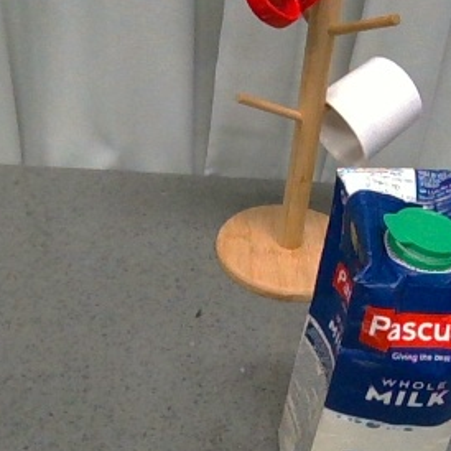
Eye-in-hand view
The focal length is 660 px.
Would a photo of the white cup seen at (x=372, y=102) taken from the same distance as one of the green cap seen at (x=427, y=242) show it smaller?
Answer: no
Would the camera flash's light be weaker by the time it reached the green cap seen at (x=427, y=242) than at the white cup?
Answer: no
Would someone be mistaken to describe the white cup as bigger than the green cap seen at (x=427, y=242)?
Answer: no
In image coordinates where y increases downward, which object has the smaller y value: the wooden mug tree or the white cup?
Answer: the white cup
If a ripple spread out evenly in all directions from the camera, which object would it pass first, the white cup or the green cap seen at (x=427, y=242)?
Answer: the green cap
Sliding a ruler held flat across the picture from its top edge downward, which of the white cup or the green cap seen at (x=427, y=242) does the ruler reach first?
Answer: the white cup
